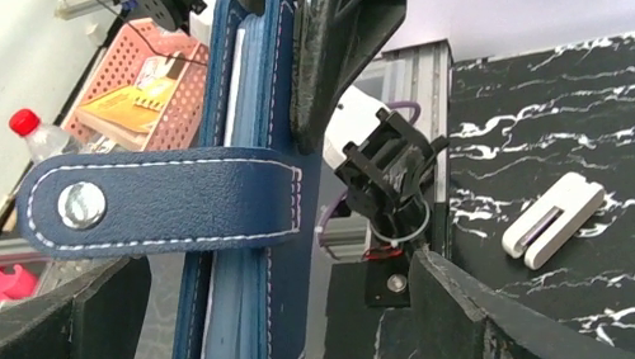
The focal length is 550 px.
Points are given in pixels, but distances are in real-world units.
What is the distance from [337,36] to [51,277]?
799 millimetres

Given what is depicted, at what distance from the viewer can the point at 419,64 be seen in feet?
2.544

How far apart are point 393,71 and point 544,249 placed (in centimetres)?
37.0

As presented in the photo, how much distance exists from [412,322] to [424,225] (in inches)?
3.98

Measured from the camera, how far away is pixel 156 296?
68.0 cm

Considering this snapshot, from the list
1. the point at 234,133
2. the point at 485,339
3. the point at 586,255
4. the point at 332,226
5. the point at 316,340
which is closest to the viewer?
the point at 485,339

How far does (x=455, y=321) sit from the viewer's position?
4.11 inches

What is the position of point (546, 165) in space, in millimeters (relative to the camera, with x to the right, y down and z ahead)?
(244, -15, 592)

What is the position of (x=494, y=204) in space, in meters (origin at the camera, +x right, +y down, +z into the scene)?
(0.187, 0.027, 0.585)

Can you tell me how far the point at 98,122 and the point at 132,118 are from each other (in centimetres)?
6.2

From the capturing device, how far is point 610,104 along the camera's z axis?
613mm

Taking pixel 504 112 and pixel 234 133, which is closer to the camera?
pixel 234 133

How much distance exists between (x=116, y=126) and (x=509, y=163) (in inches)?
22.34

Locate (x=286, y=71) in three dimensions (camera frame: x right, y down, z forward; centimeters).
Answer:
(-0.8, -2.8, 14.2)

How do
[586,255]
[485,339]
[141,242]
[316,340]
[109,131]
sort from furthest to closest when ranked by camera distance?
[109,131], [316,340], [586,255], [141,242], [485,339]

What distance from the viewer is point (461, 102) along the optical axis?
701mm

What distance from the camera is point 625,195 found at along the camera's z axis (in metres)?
0.535

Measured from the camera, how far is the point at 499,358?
3.21 inches

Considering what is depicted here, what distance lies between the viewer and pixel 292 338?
0.457ft

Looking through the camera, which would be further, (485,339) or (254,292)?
(254,292)

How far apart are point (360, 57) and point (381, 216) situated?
356 mm

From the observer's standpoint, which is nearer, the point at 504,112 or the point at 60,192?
the point at 60,192

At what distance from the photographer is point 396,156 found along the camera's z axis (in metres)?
0.503
